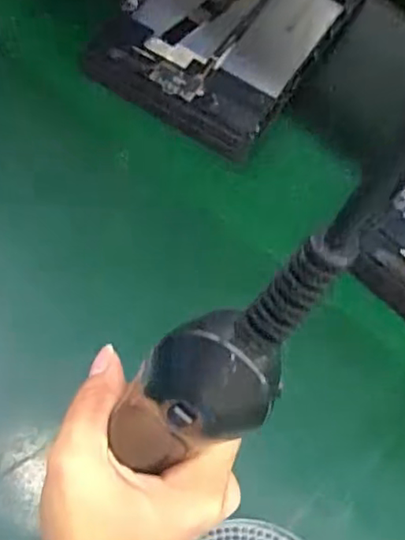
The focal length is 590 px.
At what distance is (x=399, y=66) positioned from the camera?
64.7 centimetres

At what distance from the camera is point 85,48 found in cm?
47.3

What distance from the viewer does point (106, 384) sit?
0.24m

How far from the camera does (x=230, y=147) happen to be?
477 mm

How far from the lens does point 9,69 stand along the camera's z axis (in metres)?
0.48

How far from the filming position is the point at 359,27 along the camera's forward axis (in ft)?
2.07

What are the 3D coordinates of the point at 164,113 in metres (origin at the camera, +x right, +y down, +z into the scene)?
(-0.032, -0.113, 0.478)

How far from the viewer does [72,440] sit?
22.4cm

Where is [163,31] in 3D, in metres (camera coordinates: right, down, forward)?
(-0.034, -0.175, 0.495)

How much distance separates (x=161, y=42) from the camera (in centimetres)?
49.0

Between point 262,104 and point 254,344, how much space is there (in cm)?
35.4

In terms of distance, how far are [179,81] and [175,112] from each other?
0.02 metres

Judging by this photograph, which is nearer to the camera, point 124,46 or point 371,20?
point 124,46

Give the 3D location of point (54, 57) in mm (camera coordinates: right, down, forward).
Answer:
(-114, -155, 474)

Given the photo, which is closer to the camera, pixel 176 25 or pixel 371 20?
pixel 176 25

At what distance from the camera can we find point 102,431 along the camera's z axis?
229 mm

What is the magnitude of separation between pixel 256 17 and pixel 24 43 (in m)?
0.18

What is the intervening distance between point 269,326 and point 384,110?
0.57 m

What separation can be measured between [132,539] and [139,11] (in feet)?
1.33

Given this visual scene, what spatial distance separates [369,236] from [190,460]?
0.864 feet
